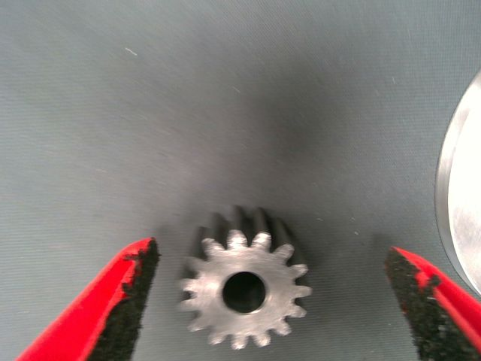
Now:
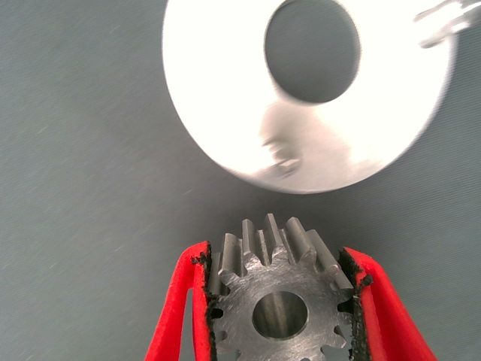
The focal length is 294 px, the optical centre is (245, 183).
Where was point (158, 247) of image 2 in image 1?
[337, 343]
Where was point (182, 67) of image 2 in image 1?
[466, 145]
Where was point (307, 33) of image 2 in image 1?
out of view
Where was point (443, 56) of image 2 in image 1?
out of view
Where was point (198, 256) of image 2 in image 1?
on the gripper
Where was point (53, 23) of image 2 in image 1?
[316, 43]
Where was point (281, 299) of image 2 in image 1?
moved
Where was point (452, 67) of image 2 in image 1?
out of view
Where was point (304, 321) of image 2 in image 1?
moved
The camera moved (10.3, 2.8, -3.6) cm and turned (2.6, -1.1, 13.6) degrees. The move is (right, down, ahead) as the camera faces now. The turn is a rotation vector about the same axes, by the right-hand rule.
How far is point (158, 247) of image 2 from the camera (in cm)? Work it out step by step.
Same point in image 1: (337, 343)
Lens distortion: small
With the camera's turn undone = (337, 343) rotated by (-2.6, 1.1, -13.6) degrees = (383, 334)
Parallax in x = 383 - 158 = 225 px
Pixels from centre = 383 - 245 = 138 px
Depth = (focal length * move right - pixels from centre * move ahead) / parallax = (294 * 10.3 - 138 * (-3.6)) / 225 = (3028.2 - (-496.8)) / 225 = 3525 / 225 = 15.7 cm
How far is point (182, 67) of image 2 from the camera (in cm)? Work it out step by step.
Same point in image 1: (466, 145)
Lens distortion: small
With the camera's turn undone = (466, 145) rotated by (-2.6, 1.1, -13.6) degrees = (459, 106)
Parallax in x = 459 - 182 = 277 px
Pixels from centre = 459 - 245 = 214 px
Depth = (focal length * move right - pixels from centre * move ahead) / parallax = (294 * 10.3 - 214 * (-3.6)) / 277 = (3028.2 - (-770.4)) / 277 = 3798.6 / 277 = 13.7 cm
